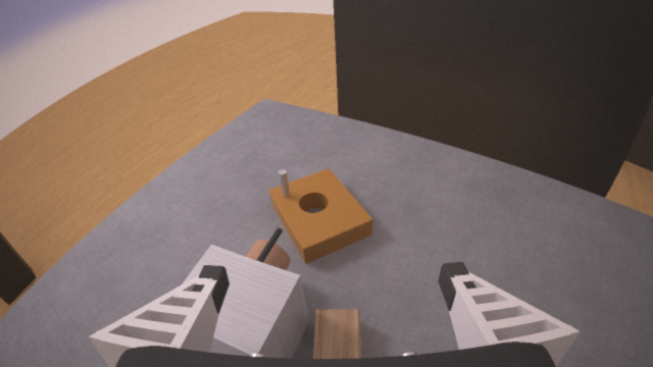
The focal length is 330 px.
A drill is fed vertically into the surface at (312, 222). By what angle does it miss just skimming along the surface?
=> 90 degrees
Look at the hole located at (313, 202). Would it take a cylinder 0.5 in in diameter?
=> yes
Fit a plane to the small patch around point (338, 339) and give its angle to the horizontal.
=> 0 degrees
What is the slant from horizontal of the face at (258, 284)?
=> 0 degrees
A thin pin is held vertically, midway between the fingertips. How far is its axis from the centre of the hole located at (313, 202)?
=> 5.3 in
